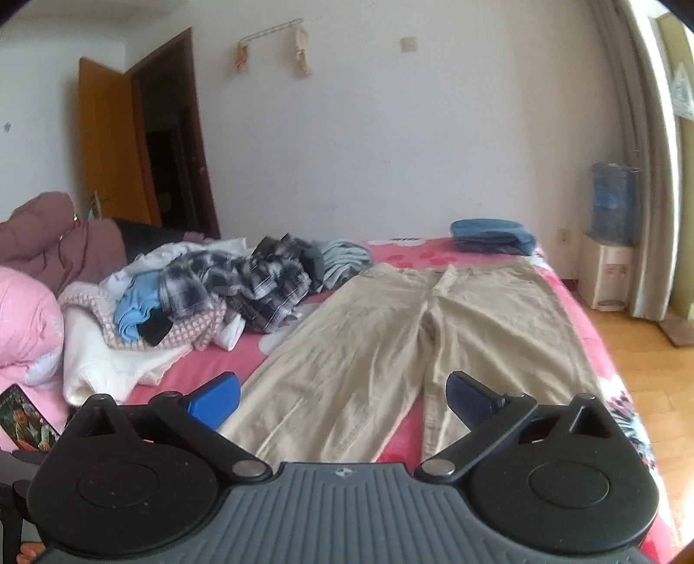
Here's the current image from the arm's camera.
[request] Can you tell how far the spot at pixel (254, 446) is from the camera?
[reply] 326 mm
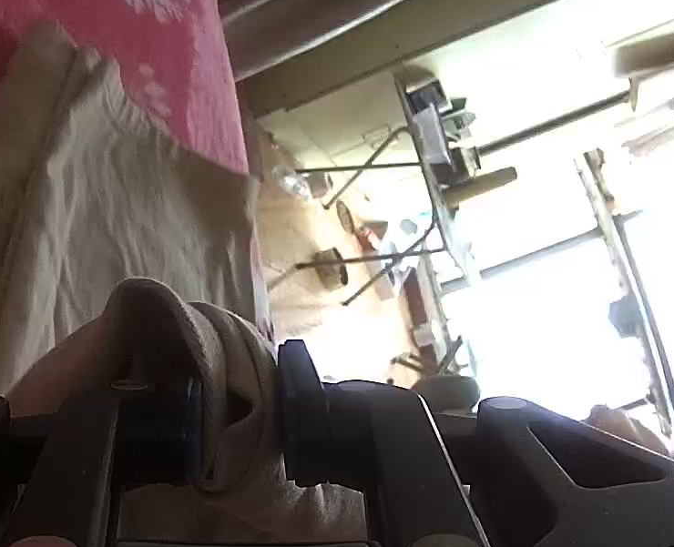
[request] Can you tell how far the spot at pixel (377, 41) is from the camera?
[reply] 1886 mm
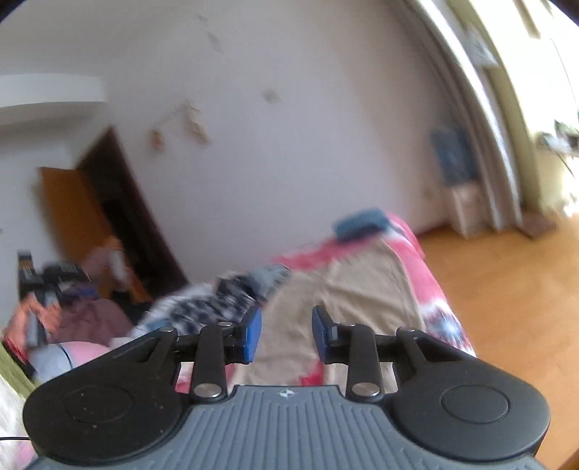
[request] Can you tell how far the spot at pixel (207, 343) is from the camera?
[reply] 81 mm
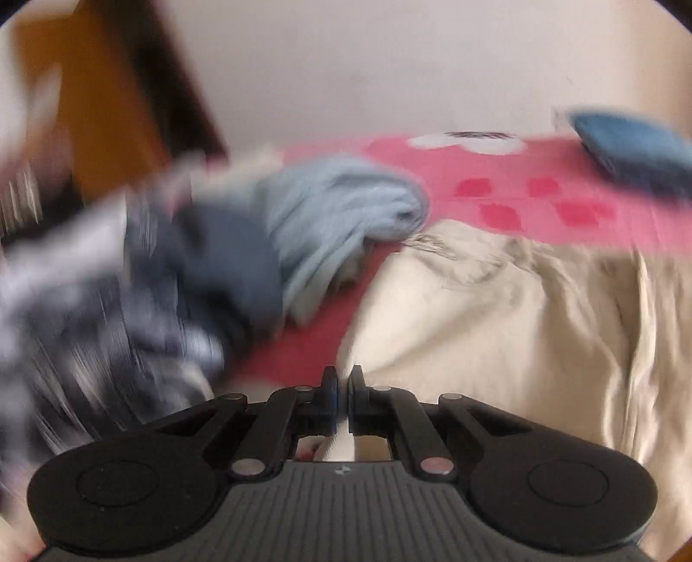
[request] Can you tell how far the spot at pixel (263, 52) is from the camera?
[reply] 1020 mm
